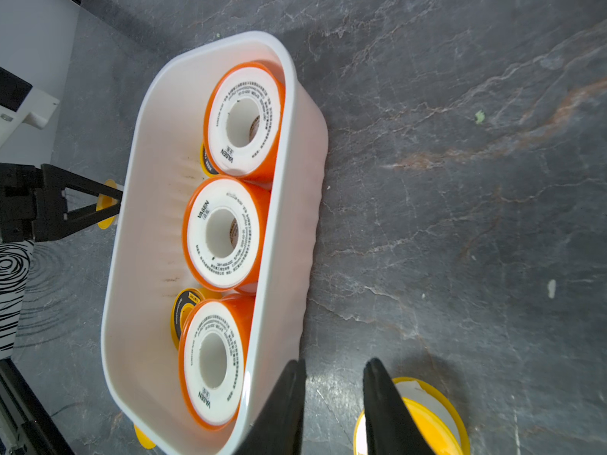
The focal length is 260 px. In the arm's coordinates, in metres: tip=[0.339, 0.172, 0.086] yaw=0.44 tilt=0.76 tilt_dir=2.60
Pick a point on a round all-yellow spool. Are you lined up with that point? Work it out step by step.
Round all-yellow spool: at (435, 432)
Where the gripper would land if lowered vertically: (392, 328)
Error right in the image ≈ 0.028 m
Error up in the image ≈ -0.037 m
Image right, in the arm's axes = (cos(yaw), sin(yaw)) = (cos(0.44), sin(0.44)) = (0.905, 0.426)
Image up, in the arm's axes = (-sin(yaw), cos(yaw)) = (-0.426, 0.905)
Move = error right × image right + error up × image up = 0.028 × (0.905, 0.426) + (-0.037) × (-0.426, 0.905) = (0.041, -0.022) m
Target = tip + move = (0.339, 0.172) + (0.041, -0.022) = (0.380, 0.150) m
Distance to move = √(0.041² + (-0.022)²) = 0.047 m
Lined up (within 0.02 m)? 0.047 ≥ 0.02, so no
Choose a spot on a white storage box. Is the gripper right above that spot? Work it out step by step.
White storage box: at (149, 272)
Where the gripper would land if lowered vertically: (392, 328)
Error right in the image ≈ -0.206 m
Error up in the image ≈ 0.030 m
Image right, in the arm's axes = (cos(yaw), sin(yaw)) = (cos(0.44), sin(0.44)) = (0.905, 0.426)
Image up, in the arm's axes = (-sin(yaw), cos(yaw)) = (-0.426, 0.905)
Move = error right × image right + error up × image up = -0.206 × (0.905, 0.426) + 0.030 × (-0.426, 0.905) = (-0.199, -0.061) m
Target = tip + move = (0.339, 0.172) + (-0.199, -0.061) = (0.140, 0.111) m
Distance to move = √((-0.199)² + (-0.061)²) = 0.208 m
Lined up (within 0.02 m)? 0.208 ≥ 0.02, so no
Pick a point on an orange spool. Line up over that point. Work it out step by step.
Orange spool: at (215, 335)
Where the gripper would land if lowered vertically: (392, 328)
Error right in the image ≈ -0.104 m
Error up in the image ≈ -0.007 m
Image right, in the arm's axes = (cos(yaw), sin(yaw)) = (cos(0.44), sin(0.44)) = (0.905, 0.426)
Image up, in the arm's axes = (-sin(yaw), cos(yaw)) = (-0.426, 0.905)
Move = error right × image right + error up × image up = -0.104 × (0.905, 0.426) + (-0.007) × (-0.426, 0.905) = (-0.091, -0.051) m
Target = tip + move = (0.339, 0.172) + (-0.091, -0.051) = (0.248, 0.121) m
Distance to move = √((-0.091)² + (-0.051)²) = 0.104 m
Lined up already (within 0.02 m)? 0.104 ≥ 0.02, so no
